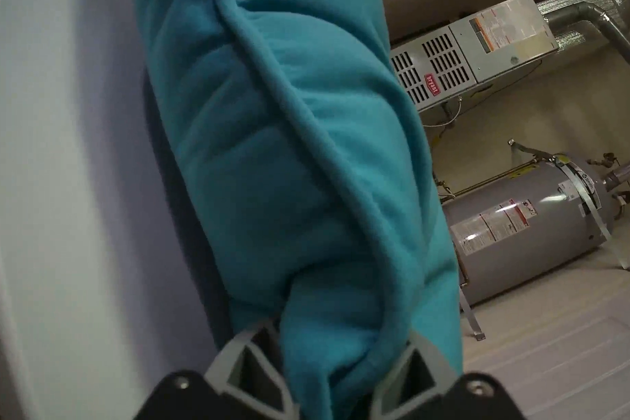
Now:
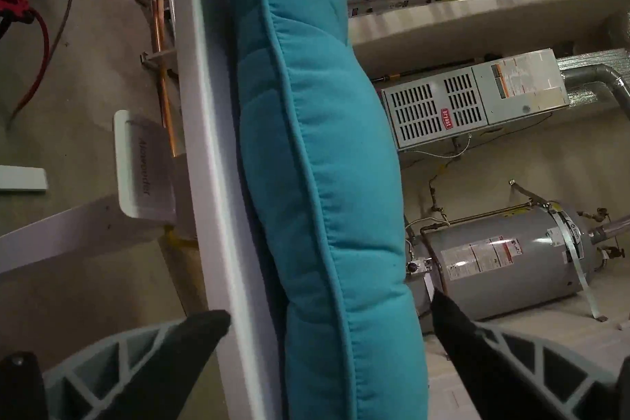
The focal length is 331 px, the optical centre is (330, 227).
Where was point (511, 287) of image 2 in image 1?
[532, 252]
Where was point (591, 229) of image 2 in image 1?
[603, 176]
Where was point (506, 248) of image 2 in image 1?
[518, 211]
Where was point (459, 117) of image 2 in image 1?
[445, 80]
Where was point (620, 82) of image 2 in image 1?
[606, 18]
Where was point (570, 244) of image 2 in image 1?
[585, 195]
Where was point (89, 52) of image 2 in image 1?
hidden
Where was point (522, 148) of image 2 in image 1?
[515, 104]
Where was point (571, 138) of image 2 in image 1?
[564, 86]
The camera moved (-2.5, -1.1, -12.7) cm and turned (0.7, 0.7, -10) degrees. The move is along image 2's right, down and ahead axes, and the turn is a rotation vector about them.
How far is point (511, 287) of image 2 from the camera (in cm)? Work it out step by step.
Match in image 1: (532, 252)
Lens distortion: too large to triangulate
Estimated depth ≈ 189.4 cm
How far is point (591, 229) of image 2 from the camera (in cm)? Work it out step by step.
Match in image 1: (603, 176)
Lens distortion: too large to triangulate
Estimated depth ≈ 205.0 cm
